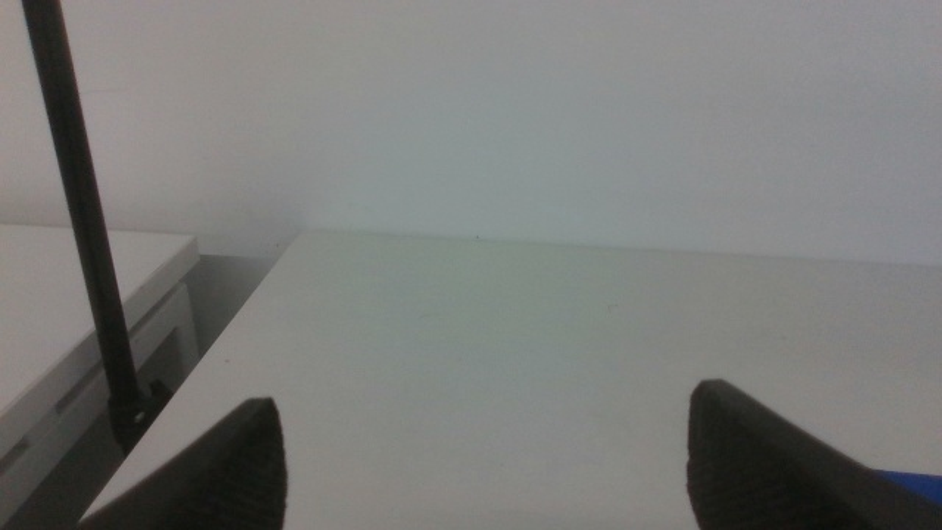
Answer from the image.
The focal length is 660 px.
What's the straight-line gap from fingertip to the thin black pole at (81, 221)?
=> My estimate: 42.0 cm.
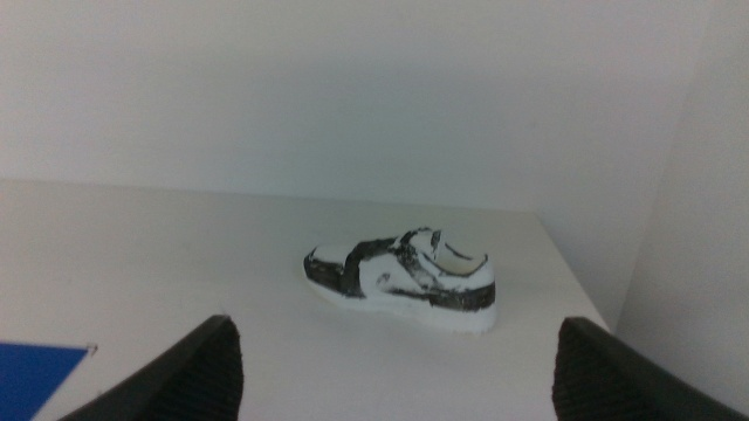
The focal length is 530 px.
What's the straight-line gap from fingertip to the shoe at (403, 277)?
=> My estimate: 30.4 cm.
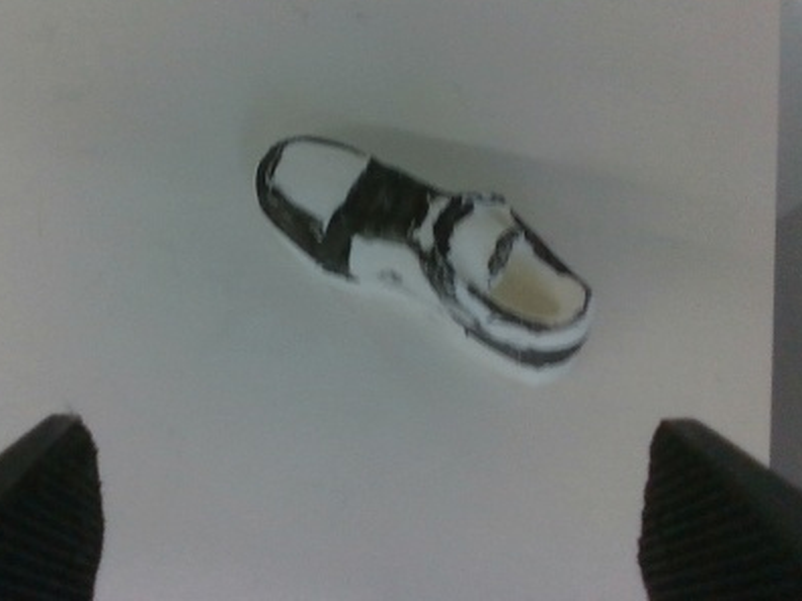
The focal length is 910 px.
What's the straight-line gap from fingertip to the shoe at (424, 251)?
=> My estimate: 26.8 cm.
